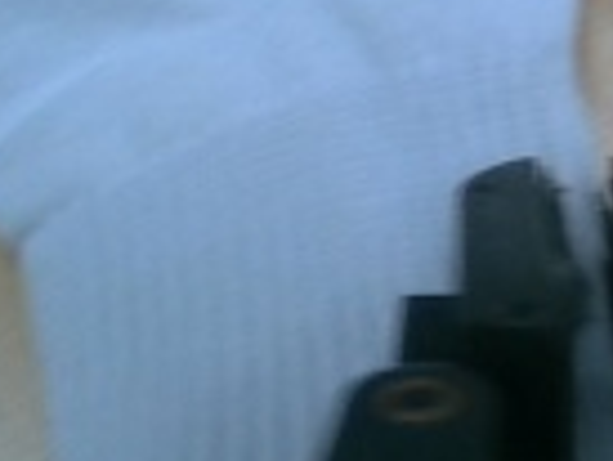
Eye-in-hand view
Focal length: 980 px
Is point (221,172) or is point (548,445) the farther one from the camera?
Point (221,172).
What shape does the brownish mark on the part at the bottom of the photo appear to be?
An oval ring
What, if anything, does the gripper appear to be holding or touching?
The gripper is up against or just over a pale blue ribbed fabric item, but a firm hold can't be seen.
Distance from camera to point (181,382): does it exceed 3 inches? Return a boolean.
True
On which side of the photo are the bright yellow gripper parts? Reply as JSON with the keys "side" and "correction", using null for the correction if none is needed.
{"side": "lower right", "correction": "The gripper parts are black or very dark, not bright yellow."}
